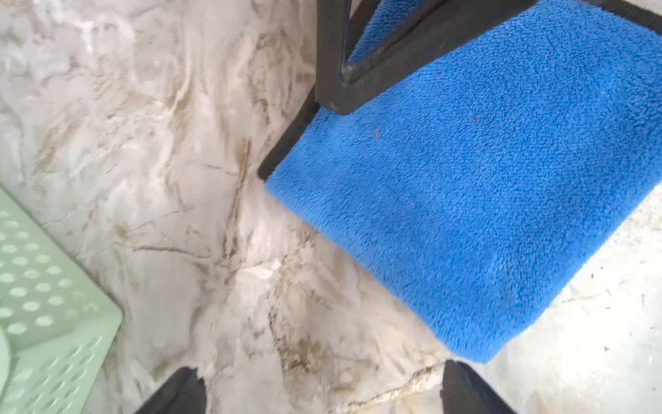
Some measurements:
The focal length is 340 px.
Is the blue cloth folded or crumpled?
Folded
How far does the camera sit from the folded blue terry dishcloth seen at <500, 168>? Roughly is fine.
approx. 6 inches
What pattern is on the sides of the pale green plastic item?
Rows of small holes
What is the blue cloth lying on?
The blue cloth is lying on a marble-patterned surface.
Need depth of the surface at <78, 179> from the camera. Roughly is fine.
approx. 10 inches
